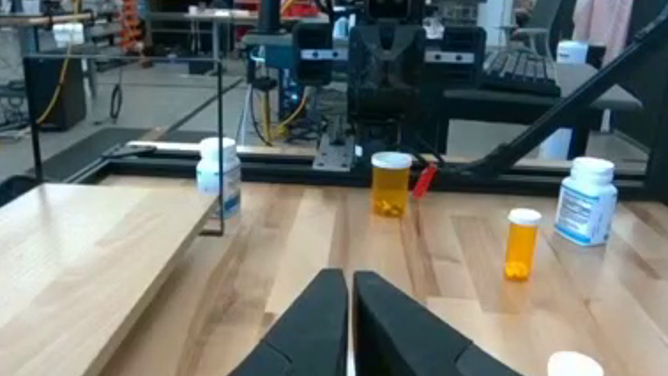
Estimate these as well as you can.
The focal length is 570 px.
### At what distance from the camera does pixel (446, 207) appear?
673 millimeters

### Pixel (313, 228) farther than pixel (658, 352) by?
160 millimeters

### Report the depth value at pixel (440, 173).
730 millimeters

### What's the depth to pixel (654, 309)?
494 millimeters

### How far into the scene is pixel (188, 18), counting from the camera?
3843 millimeters

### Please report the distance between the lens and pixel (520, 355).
426 millimeters

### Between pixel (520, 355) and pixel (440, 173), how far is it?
335 millimeters

